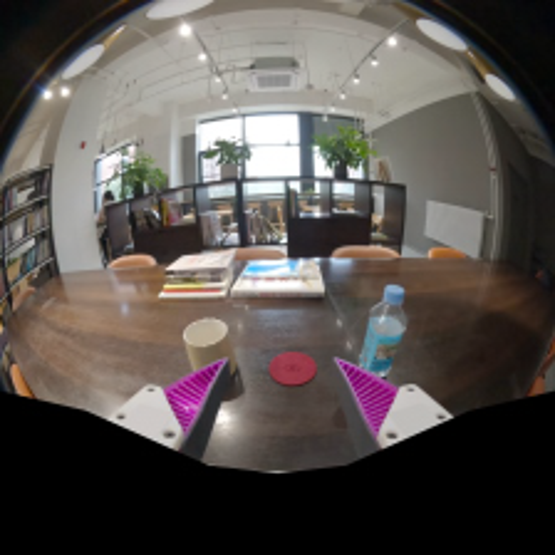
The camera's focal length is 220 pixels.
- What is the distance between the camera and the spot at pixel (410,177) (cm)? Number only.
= 367.5
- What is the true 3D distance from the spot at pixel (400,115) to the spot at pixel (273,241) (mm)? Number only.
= 4693
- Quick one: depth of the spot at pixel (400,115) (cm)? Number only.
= 326.7
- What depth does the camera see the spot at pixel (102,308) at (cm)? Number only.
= 58.3
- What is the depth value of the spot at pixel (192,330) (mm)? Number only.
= 367
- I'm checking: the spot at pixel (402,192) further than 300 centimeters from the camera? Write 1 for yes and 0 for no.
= 0
